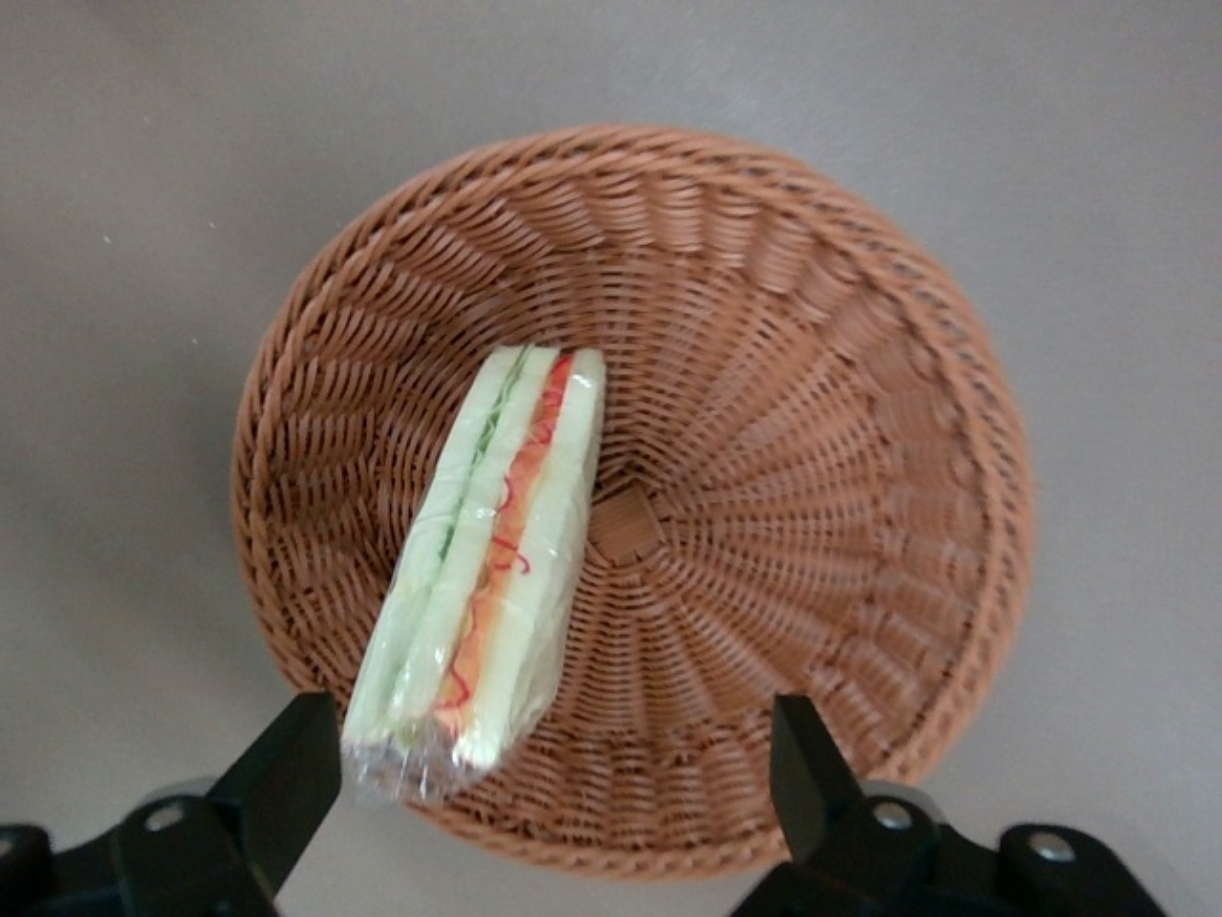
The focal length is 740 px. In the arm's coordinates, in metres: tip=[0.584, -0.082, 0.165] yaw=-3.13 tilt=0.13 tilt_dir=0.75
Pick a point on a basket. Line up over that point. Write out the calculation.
Basket: pixel (812, 516)
Going straight down, the gripper lands at: (618, 504)
Gap right in the image ~ 0.079 m
Gap up in the image ~ -0.005 m
Image right, in the arm's axes = (cos(yaw), sin(yaw)) = (cos(-3.13), sin(-3.13)) = (-1.000, -0.012)
Image up, in the arm's axes = (-sin(yaw), cos(yaw)) = (0.012, -1.000)
Move = gap right * image right + gap up * image up = 0.079 * (-1.000, -0.012) + (-0.005) * (0.012, -1.000) = (-0.079, 0.004) m
Target = tip + move = (0.584, -0.082) + (-0.079, 0.004) = (0.505, -0.078) m
Distance to move = sqrt((-0.079)**2 + 0.004**2) = 0.079 m
Lined up already (within 0.02 m)? 0.079 >= 0.02, so no
